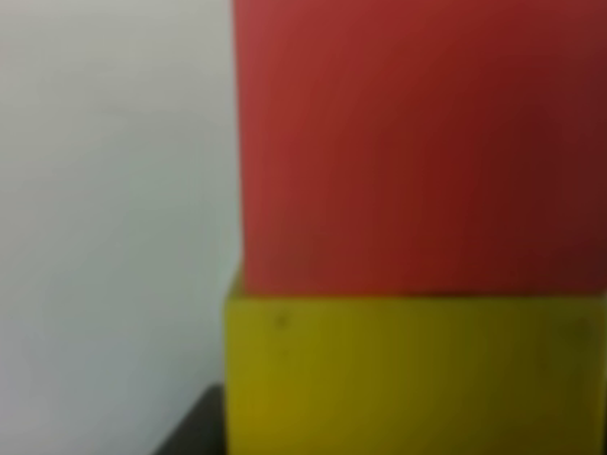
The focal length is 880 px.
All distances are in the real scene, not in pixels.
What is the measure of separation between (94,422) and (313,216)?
0.040m

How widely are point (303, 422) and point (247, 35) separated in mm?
41

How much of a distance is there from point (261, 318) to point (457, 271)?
2.1 cm

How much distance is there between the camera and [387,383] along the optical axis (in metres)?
0.094

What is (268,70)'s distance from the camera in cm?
8.2

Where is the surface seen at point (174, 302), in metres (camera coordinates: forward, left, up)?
(0.125, 0.018, -0.010)

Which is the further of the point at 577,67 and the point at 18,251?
the point at 18,251

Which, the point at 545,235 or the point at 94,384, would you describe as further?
the point at 94,384

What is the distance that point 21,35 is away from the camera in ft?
0.381

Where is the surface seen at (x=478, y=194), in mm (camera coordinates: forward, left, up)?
(86, -17, 3)

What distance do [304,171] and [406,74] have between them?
1.3 cm

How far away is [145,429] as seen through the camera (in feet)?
0.429

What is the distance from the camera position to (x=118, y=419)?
109 mm

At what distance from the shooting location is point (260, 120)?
0.084 m

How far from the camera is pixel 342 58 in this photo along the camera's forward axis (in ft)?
0.268

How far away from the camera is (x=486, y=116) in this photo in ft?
0.274

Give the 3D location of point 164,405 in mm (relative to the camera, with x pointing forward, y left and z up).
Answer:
(129, 20, -25)

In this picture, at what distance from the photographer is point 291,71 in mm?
82

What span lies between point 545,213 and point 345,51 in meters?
0.026

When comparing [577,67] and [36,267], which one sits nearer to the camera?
[577,67]
